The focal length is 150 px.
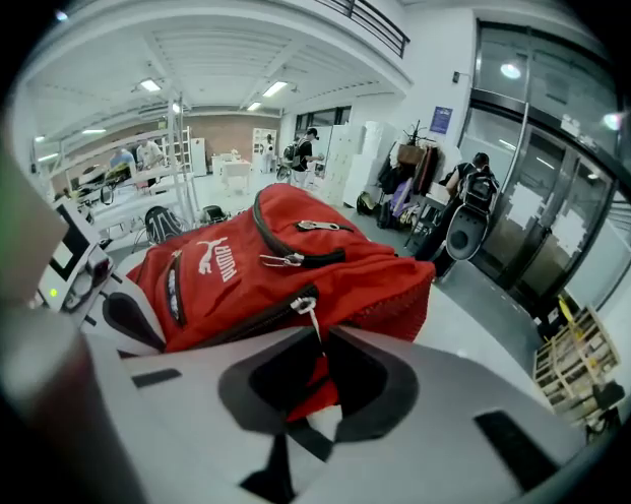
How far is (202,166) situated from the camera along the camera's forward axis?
15.340 ft

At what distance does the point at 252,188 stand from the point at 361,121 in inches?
121.65

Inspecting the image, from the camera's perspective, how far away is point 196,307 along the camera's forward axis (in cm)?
14.6

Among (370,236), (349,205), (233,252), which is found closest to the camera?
(233,252)

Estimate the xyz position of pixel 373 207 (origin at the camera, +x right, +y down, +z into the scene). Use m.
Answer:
(1.048, -0.802, 2.609)

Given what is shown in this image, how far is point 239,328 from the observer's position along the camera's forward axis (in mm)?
102

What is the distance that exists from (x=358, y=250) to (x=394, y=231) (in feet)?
8.070

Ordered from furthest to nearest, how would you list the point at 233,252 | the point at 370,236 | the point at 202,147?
the point at 202,147 > the point at 370,236 > the point at 233,252

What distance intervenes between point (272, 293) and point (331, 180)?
361.6 centimetres

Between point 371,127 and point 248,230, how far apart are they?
3161mm

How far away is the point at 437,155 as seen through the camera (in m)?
1.615

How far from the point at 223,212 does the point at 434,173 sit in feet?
11.331

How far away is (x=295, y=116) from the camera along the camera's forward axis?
418.4 centimetres

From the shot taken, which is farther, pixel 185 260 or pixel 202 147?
pixel 202 147

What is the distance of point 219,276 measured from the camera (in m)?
0.176

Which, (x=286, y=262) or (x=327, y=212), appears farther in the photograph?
(x=327, y=212)

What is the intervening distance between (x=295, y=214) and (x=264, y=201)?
0.050 meters

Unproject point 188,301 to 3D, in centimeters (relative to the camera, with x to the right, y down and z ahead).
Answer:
(-15.0, 5.8, 14.7)

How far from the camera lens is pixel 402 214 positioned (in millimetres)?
2186

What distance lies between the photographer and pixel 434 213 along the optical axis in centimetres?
197.8

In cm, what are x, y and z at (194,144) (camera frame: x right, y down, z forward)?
(-450.4, -395.8, 410.3)

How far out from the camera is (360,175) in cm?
258.7

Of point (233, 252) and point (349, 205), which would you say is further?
point (349, 205)
